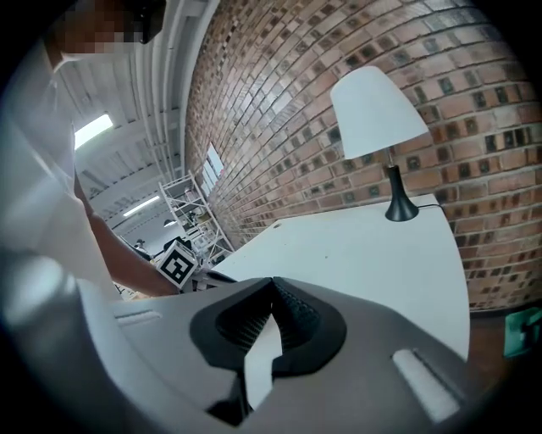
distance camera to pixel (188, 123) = 1.28 m
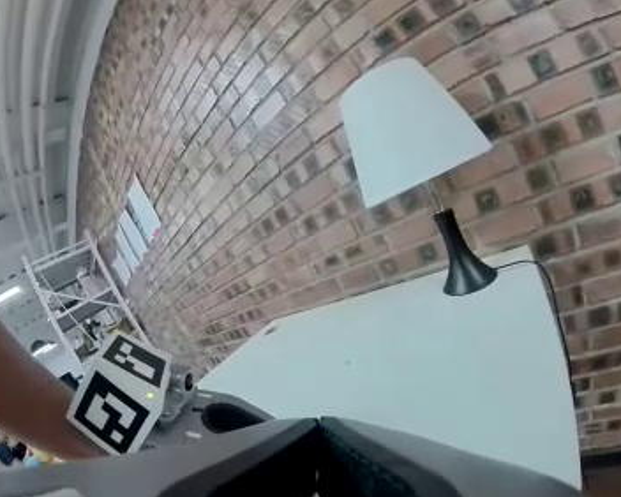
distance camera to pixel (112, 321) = 2.10 m
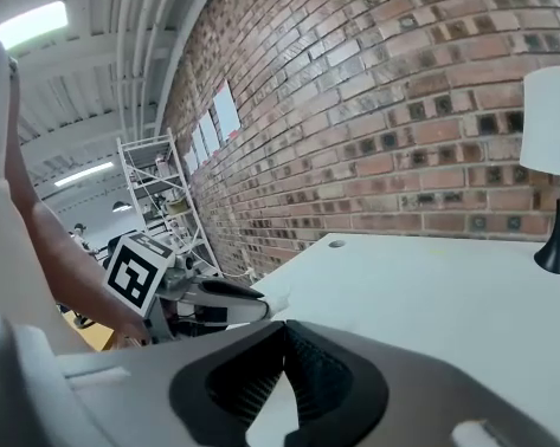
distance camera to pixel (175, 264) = 0.21 m
